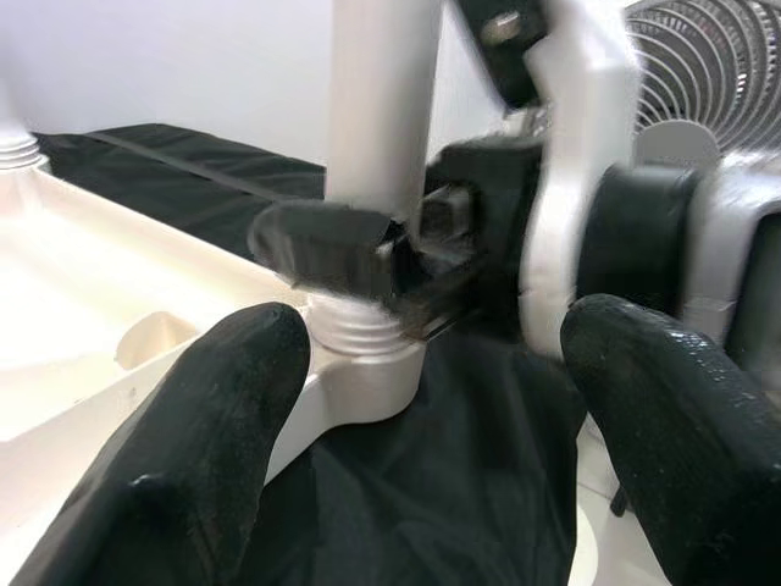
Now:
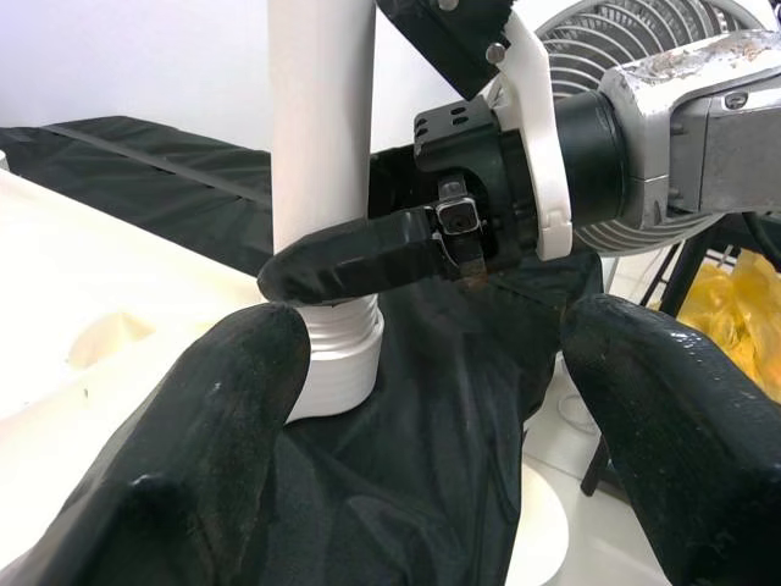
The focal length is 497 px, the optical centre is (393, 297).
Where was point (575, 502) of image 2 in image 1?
[604, 522]
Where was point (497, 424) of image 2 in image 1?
[551, 446]
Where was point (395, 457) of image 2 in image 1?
[445, 479]
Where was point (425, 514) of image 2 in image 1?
[480, 544]
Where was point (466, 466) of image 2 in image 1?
[522, 492]
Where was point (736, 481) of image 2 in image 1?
on the gripper
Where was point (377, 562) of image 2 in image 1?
out of view
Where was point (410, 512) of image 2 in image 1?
[464, 540]
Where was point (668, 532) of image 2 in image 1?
on the gripper
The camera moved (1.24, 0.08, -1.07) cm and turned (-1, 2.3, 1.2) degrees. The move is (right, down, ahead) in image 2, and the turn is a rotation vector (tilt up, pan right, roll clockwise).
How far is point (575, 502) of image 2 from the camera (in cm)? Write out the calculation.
In image 1: (604, 522)
Lens distortion: small
With the camera's turn undone = (604, 522) rotated by (1, -2.3, -1.2) degrees = (584, 504)
Disparity in x = 584 − 575 = 9 px, too small to triangulate
Depth ≈ 85.2 cm
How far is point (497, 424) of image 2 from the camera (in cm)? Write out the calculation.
In image 1: (551, 446)
Lens distortion: small
With the camera's turn undone = (551, 446) rotated by (1, -2.3, -1.2) degrees = (532, 432)
Disparity in x = 532 − 497 = 35 px
Pixels from centre = 532 − 393 = 139 px
Depth = (focal length × move right − pixels from centre × move ahead) / disparity = (497 × 1.24 − 139 × (-1.07)) / 35 = (616.28 − (-148.73)) / 35 = 765.01 / 35 = 21.9 cm
